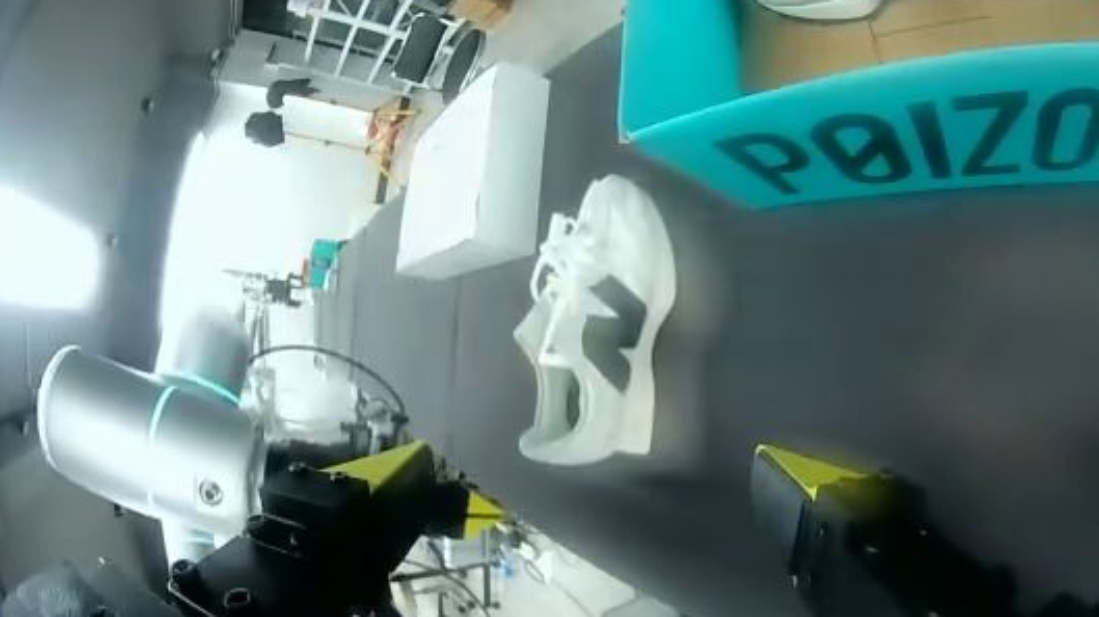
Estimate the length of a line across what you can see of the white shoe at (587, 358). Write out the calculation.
True size ≈ 28.0 cm
Edges: (571, 463), (617, 176)
Size in pixels = √((617 − 571)² + (463 − 176)²) = 291 px
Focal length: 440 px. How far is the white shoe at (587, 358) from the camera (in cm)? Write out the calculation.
Distance from the camera = focal length × true size / size in pixels = 440 × 28.0 / 291 = 42.3 cm
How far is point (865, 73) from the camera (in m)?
0.146
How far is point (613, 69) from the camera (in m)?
0.527
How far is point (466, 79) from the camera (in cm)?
160.7
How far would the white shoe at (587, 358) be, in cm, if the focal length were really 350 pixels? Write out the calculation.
Distance from the camera = focal length × true size / size in pixels = 350 × 28.0 / 291 = 33.7 cm
